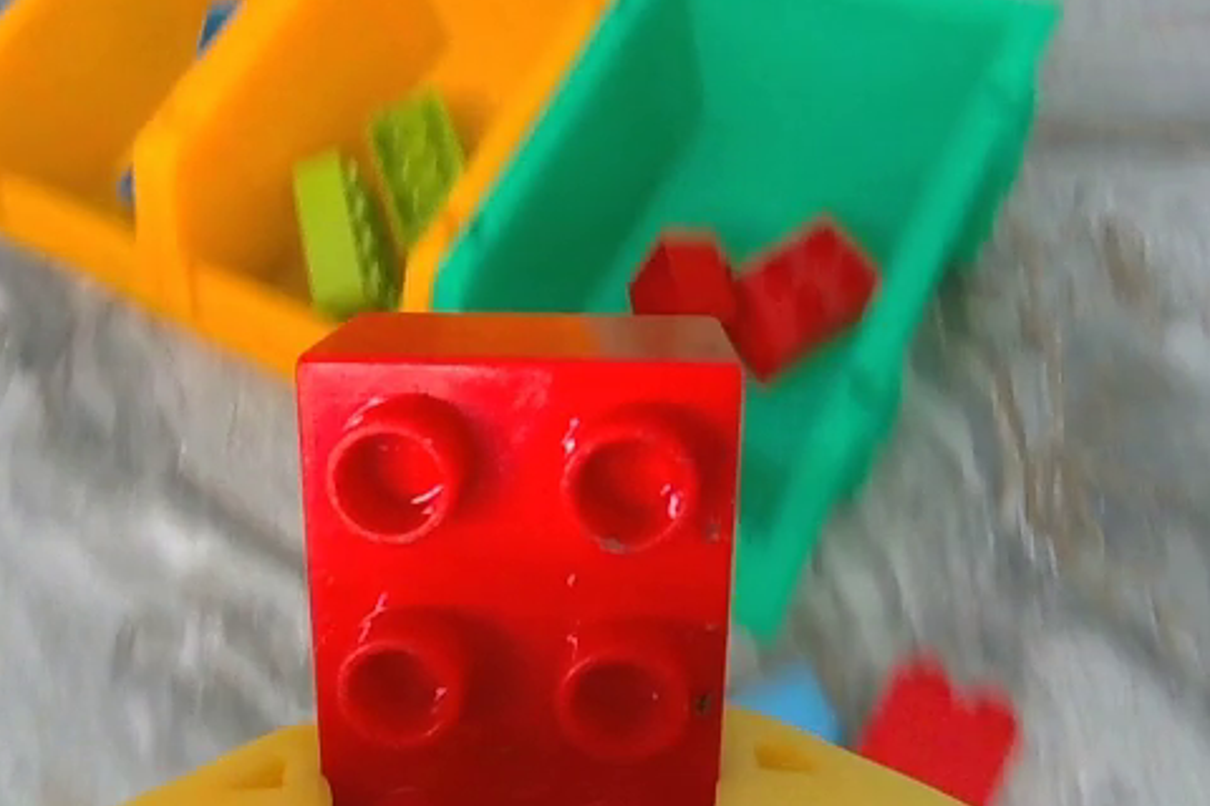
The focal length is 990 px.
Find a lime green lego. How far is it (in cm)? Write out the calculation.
Location: (351, 258)
Edge pixels: (304, 241), (381, 227)
Span in the image = √((381 - 304)² + (241 - 227)²) = 78 px
Real span ≈ 2.8 cm
Distance from the camera = focal length · real span / span in the image = 990 · 2.8 / 78 = 35.5 cm
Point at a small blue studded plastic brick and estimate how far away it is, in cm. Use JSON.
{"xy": [792, 698], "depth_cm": 25.1}
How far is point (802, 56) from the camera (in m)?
0.308
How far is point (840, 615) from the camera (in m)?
0.285
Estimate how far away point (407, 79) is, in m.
0.405
